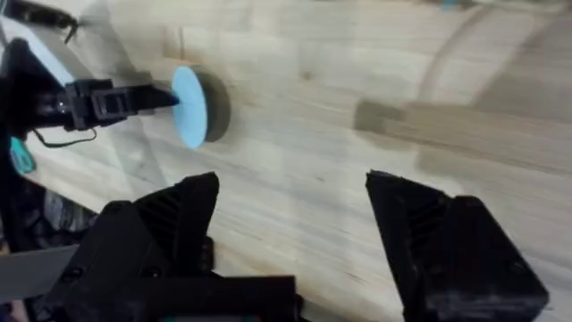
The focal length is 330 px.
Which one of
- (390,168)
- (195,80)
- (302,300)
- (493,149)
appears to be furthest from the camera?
(302,300)

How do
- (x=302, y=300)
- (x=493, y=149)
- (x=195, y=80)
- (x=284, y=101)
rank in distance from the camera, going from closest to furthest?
(x=493, y=149)
(x=284, y=101)
(x=195, y=80)
(x=302, y=300)

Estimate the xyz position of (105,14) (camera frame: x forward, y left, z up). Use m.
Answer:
(0.524, 0.297, 0.228)

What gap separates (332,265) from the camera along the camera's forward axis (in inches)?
17.74

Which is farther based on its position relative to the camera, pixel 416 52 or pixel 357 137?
pixel 357 137

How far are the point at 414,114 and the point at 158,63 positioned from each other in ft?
1.241

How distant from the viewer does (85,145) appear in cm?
66.1

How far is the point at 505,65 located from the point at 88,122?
493mm

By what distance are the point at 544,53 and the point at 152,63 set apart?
1.604ft

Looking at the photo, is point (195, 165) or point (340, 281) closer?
point (340, 281)

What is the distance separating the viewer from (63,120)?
462 mm

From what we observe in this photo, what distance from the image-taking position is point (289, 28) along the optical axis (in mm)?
383

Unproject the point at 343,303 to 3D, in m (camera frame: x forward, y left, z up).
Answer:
(0.461, -0.076, -0.208)

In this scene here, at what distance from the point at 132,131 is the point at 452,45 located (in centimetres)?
51.0

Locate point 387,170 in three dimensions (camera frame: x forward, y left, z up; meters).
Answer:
(0.374, -0.111, -0.016)

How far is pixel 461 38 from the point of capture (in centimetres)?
30.5

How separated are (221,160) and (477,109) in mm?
341

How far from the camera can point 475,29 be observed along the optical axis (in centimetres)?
29.8

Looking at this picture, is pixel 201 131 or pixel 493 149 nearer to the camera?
pixel 493 149

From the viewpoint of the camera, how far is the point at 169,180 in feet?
1.859

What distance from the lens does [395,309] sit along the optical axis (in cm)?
42.1

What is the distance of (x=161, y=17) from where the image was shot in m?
0.471

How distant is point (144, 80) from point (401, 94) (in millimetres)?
398
